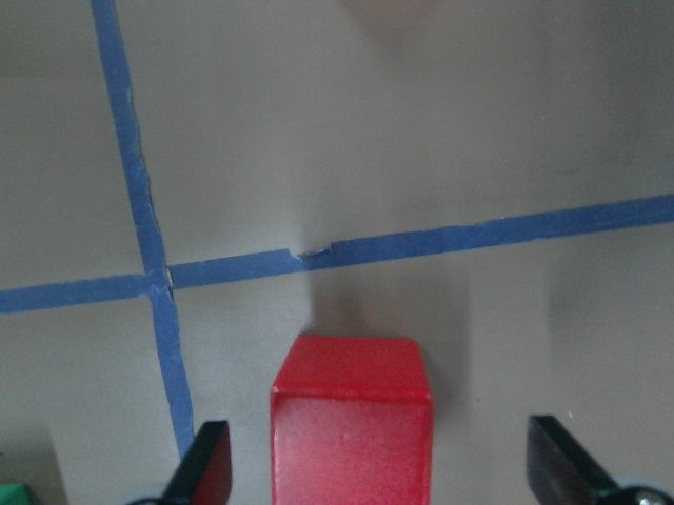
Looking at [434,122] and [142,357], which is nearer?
[434,122]

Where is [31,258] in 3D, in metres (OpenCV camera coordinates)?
(-0.125, 0.002, 0.198)

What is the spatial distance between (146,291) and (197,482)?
10.0 centimetres

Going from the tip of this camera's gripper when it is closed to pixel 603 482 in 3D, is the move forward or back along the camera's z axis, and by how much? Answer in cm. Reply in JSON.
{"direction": "back", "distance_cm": 5.0}

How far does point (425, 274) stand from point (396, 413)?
2.34 inches

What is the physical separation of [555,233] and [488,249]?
25 mm

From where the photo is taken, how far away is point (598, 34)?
16.8cm

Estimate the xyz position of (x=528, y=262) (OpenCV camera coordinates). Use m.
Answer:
(0.070, 0.004, 0.182)

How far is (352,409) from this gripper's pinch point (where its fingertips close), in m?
0.02

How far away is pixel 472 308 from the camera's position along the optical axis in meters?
0.19

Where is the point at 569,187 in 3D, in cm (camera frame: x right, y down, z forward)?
(8.3, -2.3, 17.6)

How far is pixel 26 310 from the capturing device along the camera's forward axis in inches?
7.94

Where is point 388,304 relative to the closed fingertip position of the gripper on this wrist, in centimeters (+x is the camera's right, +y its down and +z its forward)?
(0.7, -3.8, 2.9)

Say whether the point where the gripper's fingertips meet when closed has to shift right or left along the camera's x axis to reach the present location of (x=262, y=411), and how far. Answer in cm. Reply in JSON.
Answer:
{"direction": "left", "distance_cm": 4.3}

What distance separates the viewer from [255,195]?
0.19 meters

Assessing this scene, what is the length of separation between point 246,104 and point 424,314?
0.10 m

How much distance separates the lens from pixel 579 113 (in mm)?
172

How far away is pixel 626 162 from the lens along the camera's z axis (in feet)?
0.57

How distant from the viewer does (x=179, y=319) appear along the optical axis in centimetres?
19.7

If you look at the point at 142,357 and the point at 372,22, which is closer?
the point at 372,22

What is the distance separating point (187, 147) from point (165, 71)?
0.095 feet

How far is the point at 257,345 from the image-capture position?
0.643 ft

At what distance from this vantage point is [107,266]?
0.20 metres

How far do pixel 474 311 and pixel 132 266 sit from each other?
0.443ft
